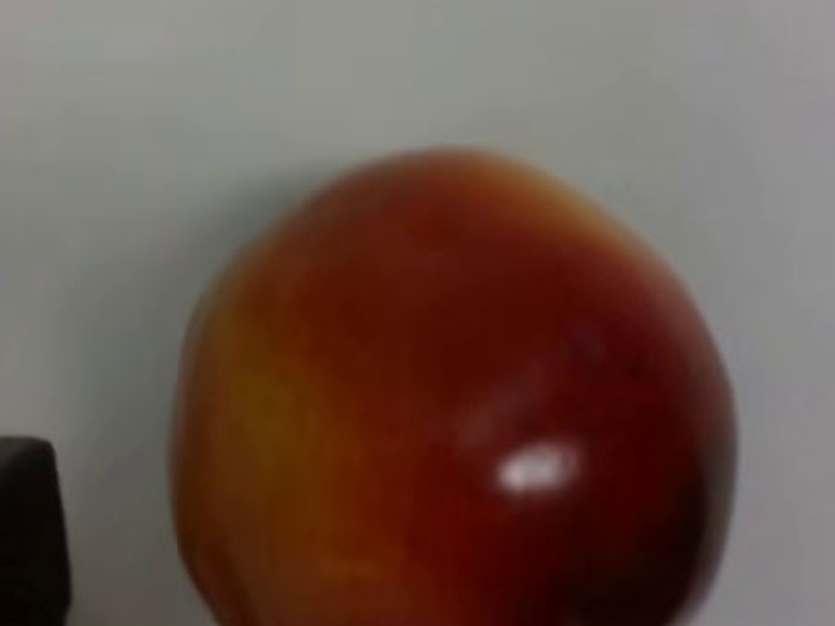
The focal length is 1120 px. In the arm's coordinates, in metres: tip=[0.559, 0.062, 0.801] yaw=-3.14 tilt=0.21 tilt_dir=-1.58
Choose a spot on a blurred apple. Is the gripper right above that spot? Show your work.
Blurred apple: at (451, 421)
Spot straight below the gripper: (454, 514)
Error right in the image ≈ 0.000 m
Error up in the image ≈ 0.015 m
Image right, in the arm's axes = (cos(yaw), sin(yaw)) = (cos(-3.14), sin(-3.14)) = (-1.000, -0.002)
Image up, in the arm's axes = (-sin(yaw), cos(yaw)) = (0.002, -1.000)
Move = error right · image right + error up · image up = 0.000 · (-1.000, -0.002) + 0.015 · (0.002, -1.000) = (0.000, -0.015) m
Target = tip + move = (0.559, 0.062) + (0.000, -0.015) = (0.559, 0.047) m
Distance to move = √(0.000² + (-0.015)²) = 0.015 m
Lined up (within 0.02 m)? 0.015 < 0.02, so yes
